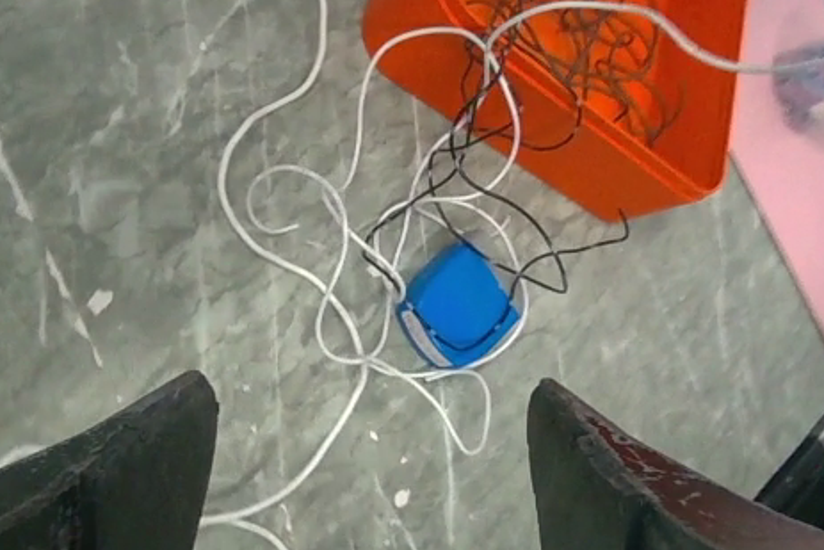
### I'm about to grab the small blue block. How wide is it?
A: 4.7 centimeters
B: 9.2 centimeters
A: 4.7 centimeters

### Tell me the distance between the camera and the orange tray.
A: 63.0 centimeters
B: 34.9 centimeters
C: 113.8 centimeters
B: 34.9 centimeters

